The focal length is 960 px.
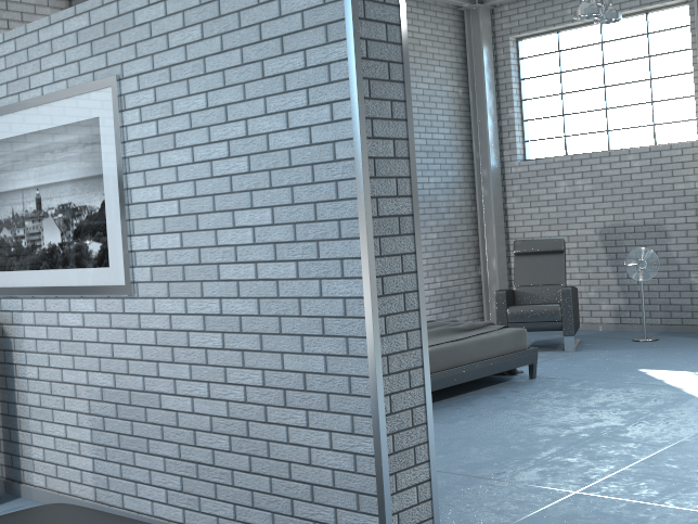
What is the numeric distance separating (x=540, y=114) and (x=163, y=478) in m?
8.21

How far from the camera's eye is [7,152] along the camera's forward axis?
5.11 metres

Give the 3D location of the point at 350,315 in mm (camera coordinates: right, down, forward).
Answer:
(6, 194, 3524)

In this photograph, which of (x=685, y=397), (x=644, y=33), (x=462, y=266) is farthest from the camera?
(x=462, y=266)

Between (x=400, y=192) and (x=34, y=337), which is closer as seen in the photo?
(x=400, y=192)

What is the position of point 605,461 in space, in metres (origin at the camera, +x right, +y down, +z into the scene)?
(1.38, 1.07, 5.19)

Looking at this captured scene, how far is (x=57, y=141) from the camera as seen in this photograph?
4.77 m

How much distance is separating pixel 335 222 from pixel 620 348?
648cm

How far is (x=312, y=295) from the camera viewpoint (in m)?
3.65

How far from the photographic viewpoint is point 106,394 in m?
4.65

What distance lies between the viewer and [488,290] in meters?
11.6

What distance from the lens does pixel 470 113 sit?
11.5 m

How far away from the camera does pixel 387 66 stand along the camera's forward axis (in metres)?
3.55

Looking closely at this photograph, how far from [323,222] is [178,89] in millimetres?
1023

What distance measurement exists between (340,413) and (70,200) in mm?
1951

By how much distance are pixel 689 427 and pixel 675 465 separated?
0.91m

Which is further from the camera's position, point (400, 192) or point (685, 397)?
point (685, 397)

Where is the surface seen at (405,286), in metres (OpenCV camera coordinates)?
(0.21, 0.09, 3.60)

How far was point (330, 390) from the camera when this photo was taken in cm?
362

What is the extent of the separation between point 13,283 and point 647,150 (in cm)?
736

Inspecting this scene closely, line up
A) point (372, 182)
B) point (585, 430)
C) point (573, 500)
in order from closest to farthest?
point (372, 182)
point (573, 500)
point (585, 430)

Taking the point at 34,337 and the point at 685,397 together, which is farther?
the point at 685,397

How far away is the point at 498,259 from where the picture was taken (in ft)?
37.5
